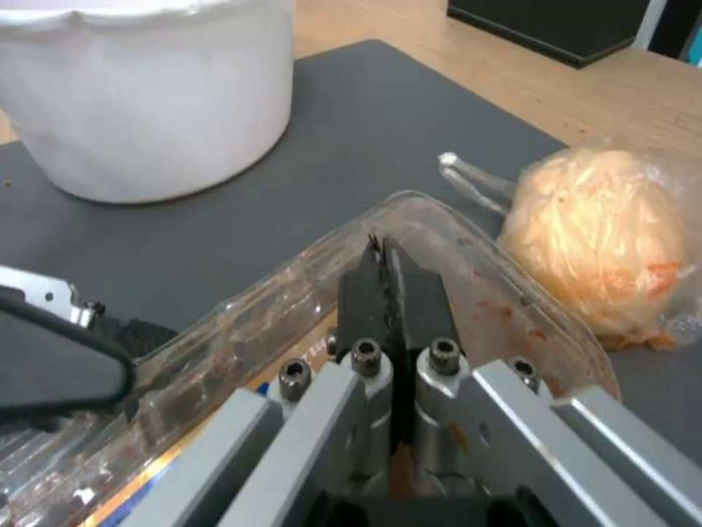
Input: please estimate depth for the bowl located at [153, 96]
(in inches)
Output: About 7.7 inches.
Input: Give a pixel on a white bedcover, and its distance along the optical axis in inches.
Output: No white bedcover in view, so I can't say.
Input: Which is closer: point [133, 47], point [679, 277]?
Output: Pretty sure it's point [679, 277].
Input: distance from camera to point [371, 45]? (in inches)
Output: 16.0 inches or so.
